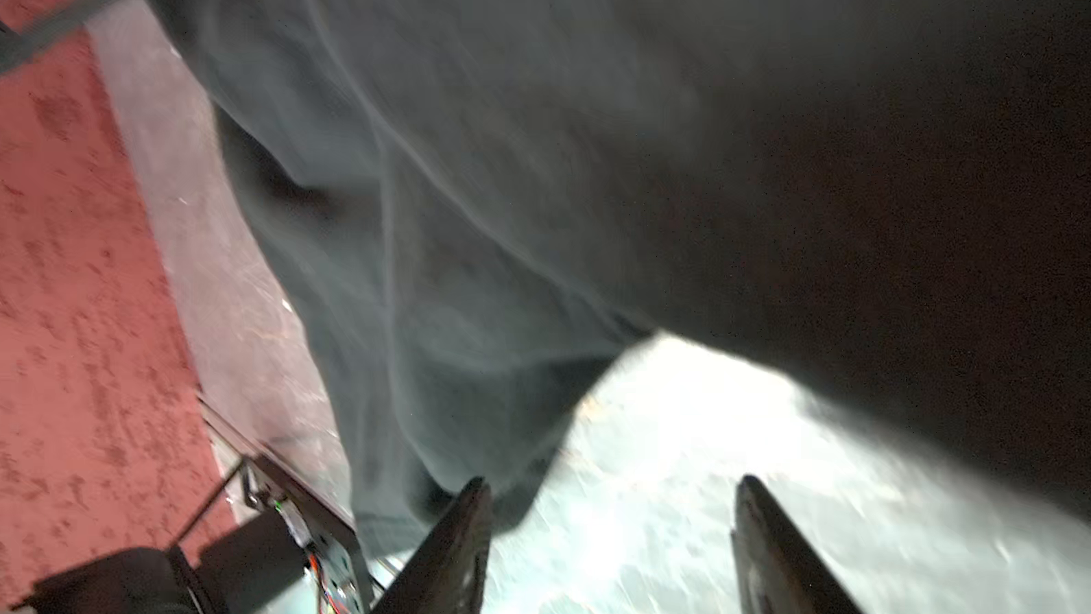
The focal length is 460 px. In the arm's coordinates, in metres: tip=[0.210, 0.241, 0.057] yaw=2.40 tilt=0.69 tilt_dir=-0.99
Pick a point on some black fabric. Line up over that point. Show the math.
Black fabric: at (845, 111)
Where the gripper would land: (698, 403)
Gap right in the image: about 0.028 m
Gap up in the image: about 0.073 m
Image right, in the arm's axes = (cos(yaw), sin(yaw)) = (cos(2.40), sin(2.40)) = (-0.737, 0.675)
Image up, in the arm's axes = (-sin(yaw), cos(yaw)) = (-0.675, -0.737)
Move = gap right * image right + gap up * image up = 0.028 * (-0.737, 0.675) + 0.073 * (-0.675, -0.737) = (-0.070, -0.035) m
Goal = tip + move = (0.210, 0.241) + (-0.070, -0.035) = (0.140, 0.206) m
Length of the move = sqrt((-0.070)^2 + (-0.035)^2) = 0.078 m
Lined up before moving (within 0.02 m)? 0.078 >= 0.02, so no
